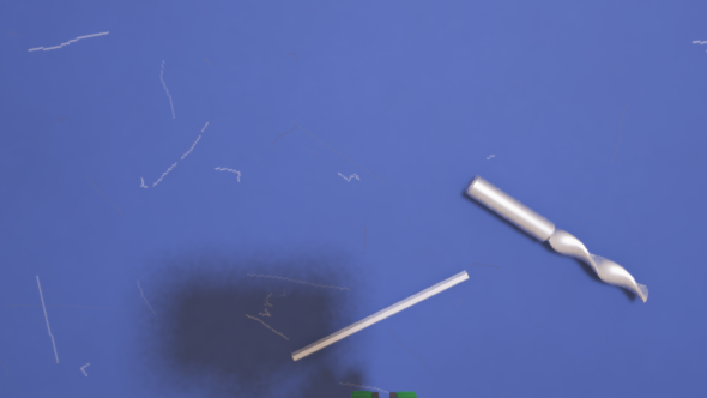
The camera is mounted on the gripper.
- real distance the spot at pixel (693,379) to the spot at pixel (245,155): 21.4 cm
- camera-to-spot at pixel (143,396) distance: 21.8 cm
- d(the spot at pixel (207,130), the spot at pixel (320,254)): 7.1 cm
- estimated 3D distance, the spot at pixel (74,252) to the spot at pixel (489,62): 19.5 cm
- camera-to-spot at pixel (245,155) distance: 20.5 cm
